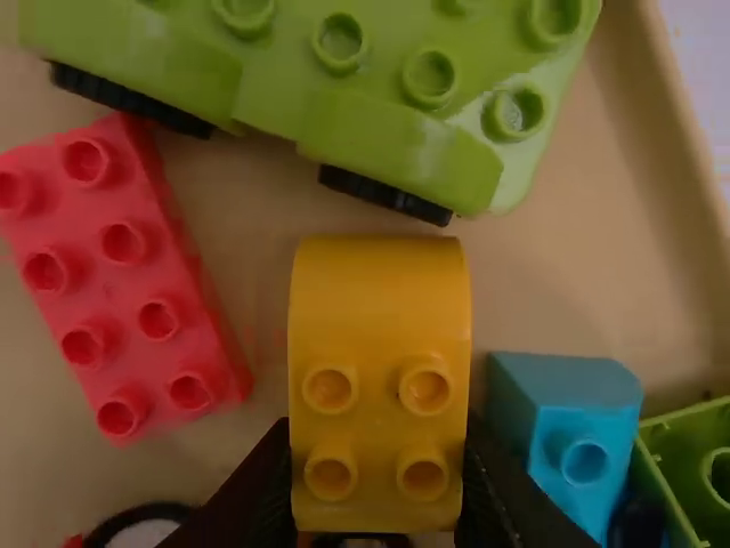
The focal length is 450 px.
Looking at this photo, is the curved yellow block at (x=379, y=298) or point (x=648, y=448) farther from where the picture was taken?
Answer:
point (x=648, y=448)
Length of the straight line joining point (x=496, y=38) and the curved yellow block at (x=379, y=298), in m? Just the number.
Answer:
0.047
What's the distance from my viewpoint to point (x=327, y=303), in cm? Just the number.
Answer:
7.7
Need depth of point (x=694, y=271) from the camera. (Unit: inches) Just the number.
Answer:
4.0
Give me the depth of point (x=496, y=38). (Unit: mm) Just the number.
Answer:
71
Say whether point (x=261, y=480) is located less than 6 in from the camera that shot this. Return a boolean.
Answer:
True
